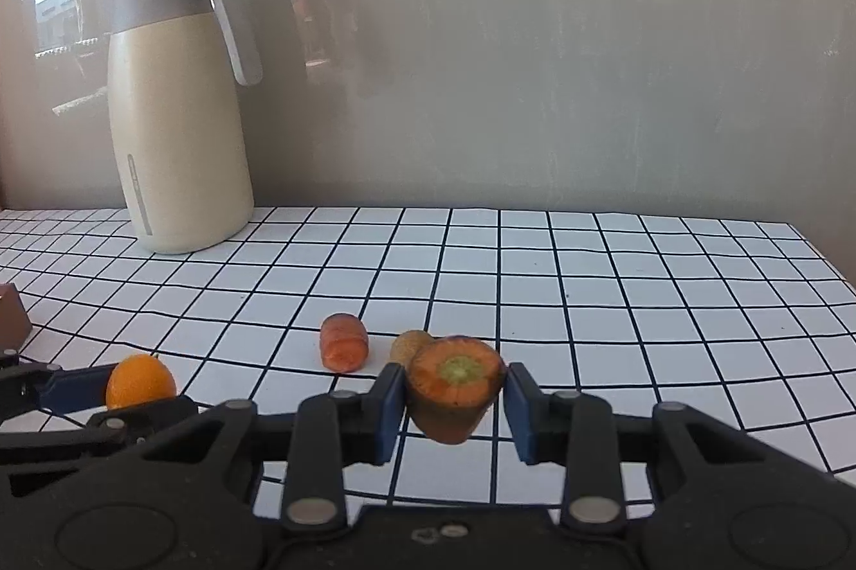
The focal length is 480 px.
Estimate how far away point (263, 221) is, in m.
0.462
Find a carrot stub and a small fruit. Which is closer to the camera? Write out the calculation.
Carrot stub: at (343, 336), depth ≈ 26.7 cm
Small fruit: at (139, 380), depth ≈ 16.8 cm
Compare the depths: 16.8 < 26.7
Answer: small fruit
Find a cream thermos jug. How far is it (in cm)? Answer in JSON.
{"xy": [182, 31], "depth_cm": 32.8}
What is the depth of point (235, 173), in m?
0.417
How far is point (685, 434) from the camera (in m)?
0.075
